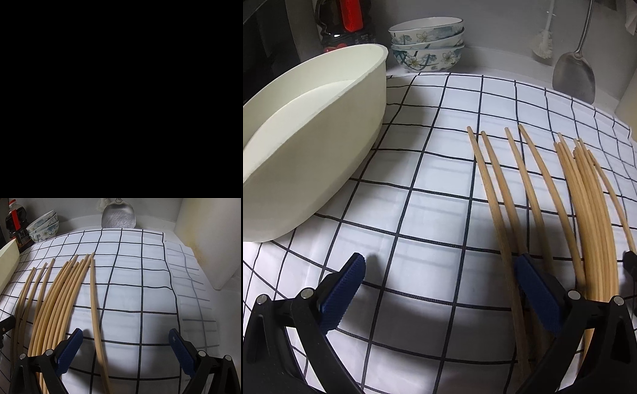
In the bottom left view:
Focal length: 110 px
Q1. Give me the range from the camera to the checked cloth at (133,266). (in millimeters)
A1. 176mm.

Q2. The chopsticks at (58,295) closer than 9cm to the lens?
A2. Nope.

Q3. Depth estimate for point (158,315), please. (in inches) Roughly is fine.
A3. 5in.

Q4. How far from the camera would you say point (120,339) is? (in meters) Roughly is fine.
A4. 0.11m.

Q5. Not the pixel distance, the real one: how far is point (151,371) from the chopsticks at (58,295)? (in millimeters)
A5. 157mm.

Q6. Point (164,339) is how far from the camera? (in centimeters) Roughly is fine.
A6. 11cm.

